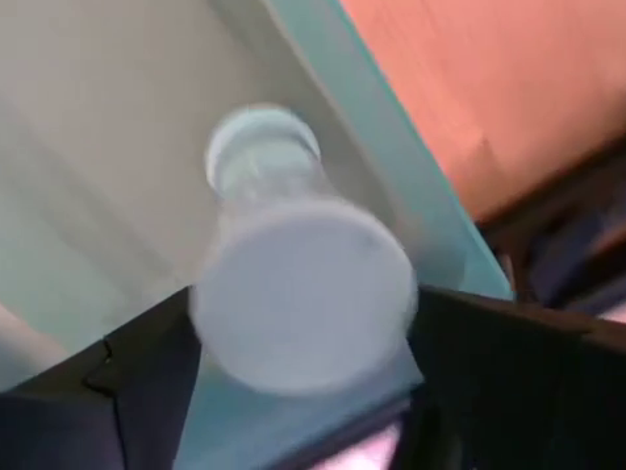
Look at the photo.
TCP delta to the pale hourglass near column 296, row 286 (millimeters; count right and down and forward as positive) = [-5, -16, -21]
